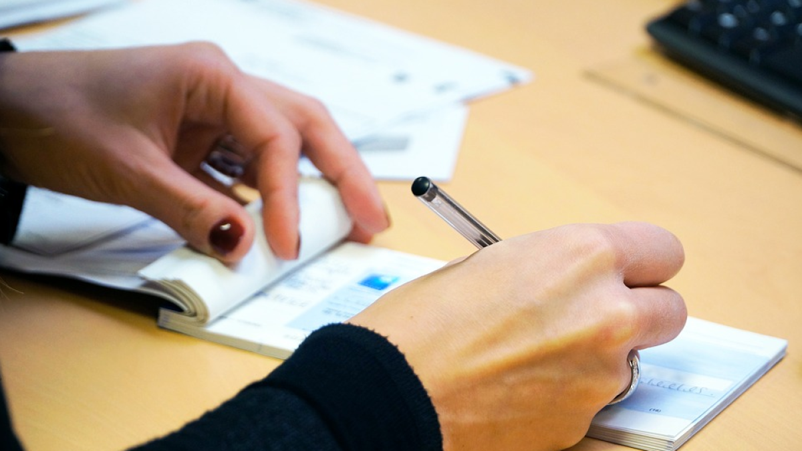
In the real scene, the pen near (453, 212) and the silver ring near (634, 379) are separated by 0.075 meters, point to point.
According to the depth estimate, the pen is 0.377 meters from the camera.
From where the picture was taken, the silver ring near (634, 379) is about 0.363 meters away.
